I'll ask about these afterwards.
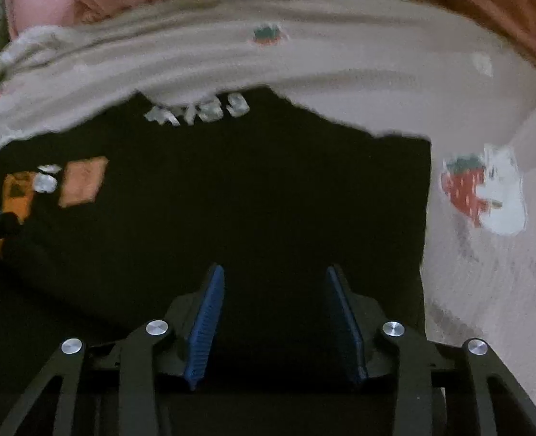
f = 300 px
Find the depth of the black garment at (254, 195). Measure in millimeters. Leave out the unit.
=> 181
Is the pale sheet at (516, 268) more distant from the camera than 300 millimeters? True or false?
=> False.
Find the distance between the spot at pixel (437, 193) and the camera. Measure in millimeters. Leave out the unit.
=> 184
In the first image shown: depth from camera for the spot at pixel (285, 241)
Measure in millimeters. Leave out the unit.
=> 162
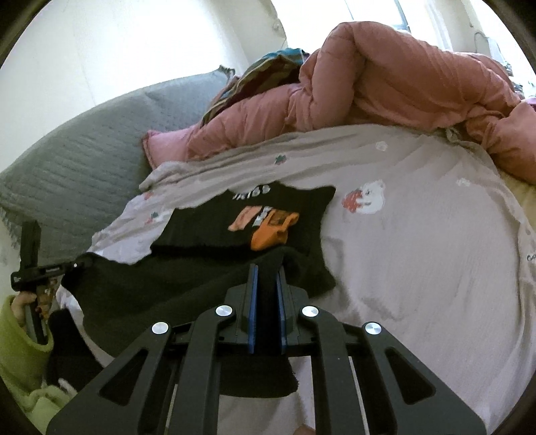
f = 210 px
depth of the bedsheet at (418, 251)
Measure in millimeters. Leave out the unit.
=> 210
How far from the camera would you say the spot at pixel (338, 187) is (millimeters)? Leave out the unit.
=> 394
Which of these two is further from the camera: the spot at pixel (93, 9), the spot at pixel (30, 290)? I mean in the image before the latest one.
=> spot at pixel (93, 9)
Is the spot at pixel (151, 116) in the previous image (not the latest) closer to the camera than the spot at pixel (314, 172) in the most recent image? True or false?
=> True.
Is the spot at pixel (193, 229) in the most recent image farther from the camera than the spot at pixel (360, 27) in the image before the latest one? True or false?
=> True.
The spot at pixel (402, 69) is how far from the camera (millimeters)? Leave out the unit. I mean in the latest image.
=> 311
